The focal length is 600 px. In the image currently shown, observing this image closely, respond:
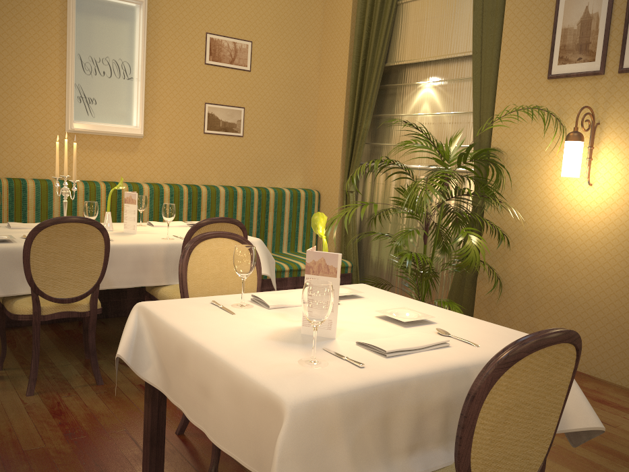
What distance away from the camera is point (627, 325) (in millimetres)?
3872

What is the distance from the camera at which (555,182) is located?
14.0ft

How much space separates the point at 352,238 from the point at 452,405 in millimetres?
2813

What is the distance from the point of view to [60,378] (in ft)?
11.1

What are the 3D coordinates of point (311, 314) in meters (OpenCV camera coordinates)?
(-0.01, 0.21, 1.60)

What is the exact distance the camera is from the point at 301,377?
153 centimetres

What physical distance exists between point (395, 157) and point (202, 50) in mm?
2116

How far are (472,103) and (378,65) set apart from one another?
4.21 feet

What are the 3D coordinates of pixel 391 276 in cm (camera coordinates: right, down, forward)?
(76, 40, 590)

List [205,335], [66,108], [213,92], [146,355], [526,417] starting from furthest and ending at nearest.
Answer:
[213,92]
[66,108]
[146,355]
[205,335]
[526,417]

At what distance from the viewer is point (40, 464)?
2.45 m

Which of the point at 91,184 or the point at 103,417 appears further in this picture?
the point at 91,184

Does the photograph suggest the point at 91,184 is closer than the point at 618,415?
No

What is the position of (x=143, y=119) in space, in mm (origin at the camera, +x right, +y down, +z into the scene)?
(-1534, -1051, 5367)

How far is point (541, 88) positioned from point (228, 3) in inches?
121

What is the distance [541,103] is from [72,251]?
3.33 metres

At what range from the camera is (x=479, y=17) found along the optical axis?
4.80 m

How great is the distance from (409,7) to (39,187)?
11.9 ft

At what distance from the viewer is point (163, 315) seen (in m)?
2.03

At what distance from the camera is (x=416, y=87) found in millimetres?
5664

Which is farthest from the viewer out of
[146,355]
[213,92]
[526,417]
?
[213,92]

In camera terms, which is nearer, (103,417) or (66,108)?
(103,417)

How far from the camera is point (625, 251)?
3.88 metres
